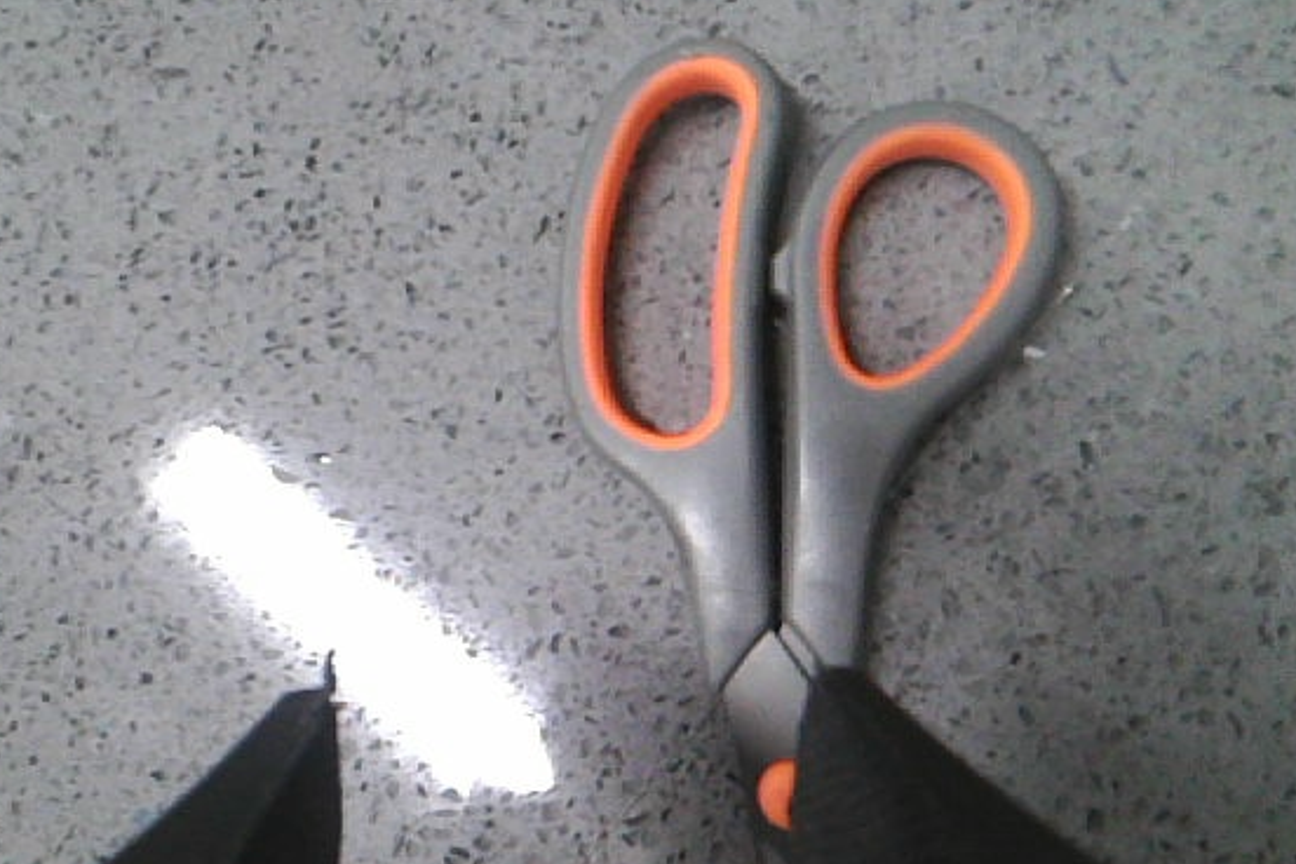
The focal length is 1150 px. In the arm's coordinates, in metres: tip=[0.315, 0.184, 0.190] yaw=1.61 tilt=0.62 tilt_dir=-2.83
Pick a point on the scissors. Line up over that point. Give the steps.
Scissors: pixel (771, 489)
Where the gripper would land: (664, 748)
Error right in the image ≈ 0.021 m
Error up in the image ≈ 0.039 m
Image right, in the arm's axes = (cos(yaw), sin(yaw)) = (cos(1.61), sin(1.61)) = (-0.039, 0.999)
Image up, in the arm's axes = (-sin(yaw), cos(yaw)) = (-0.999, -0.039)
Move = error right × image right + error up × image up = 0.021 × (-0.039, 0.999) + 0.039 × (-0.999, -0.039) = (-0.040, 0.019) m
Target = tip + move = (0.315, 0.184) + (-0.040, 0.019) = (0.275, 0.203) m
Length of the move = √((-0.040)² + 0.019²) = 0.044 m
Lined up before moving (within 0.02 m)? 0.044 ≥ 0.02, so no
